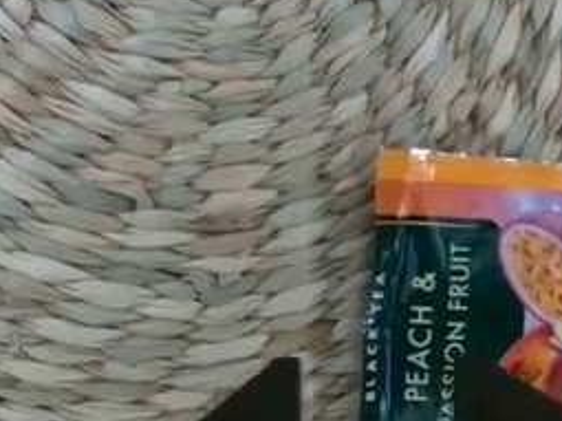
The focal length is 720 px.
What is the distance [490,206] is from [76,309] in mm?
73

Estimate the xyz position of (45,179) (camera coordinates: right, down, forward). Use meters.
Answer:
(-0.039, -0.005, 0.121)

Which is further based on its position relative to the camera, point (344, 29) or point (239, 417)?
point (344, 29)

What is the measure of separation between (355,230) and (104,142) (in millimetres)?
45

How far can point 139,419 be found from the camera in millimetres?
123

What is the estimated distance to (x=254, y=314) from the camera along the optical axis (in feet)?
0.409

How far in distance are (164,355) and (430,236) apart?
0.050 m

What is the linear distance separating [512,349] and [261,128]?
58mm

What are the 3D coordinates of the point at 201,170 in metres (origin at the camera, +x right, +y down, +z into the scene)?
(-0.013, -0.006, 0.123)

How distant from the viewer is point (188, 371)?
12.4cm

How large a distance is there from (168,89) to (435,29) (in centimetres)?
4.8

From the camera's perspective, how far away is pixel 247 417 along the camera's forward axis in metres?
0.082

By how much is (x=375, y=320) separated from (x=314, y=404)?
0.064ft

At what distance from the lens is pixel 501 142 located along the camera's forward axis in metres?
0.131

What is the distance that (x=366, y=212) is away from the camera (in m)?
0.127

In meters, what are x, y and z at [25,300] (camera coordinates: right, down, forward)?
(-0.042, 0.015, 0.120)

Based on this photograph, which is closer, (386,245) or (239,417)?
(239,417)

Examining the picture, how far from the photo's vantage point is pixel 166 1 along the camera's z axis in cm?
12.2

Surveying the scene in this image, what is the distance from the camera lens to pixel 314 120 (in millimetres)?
126

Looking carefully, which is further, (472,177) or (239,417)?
(472,177)

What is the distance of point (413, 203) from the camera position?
12.2cm
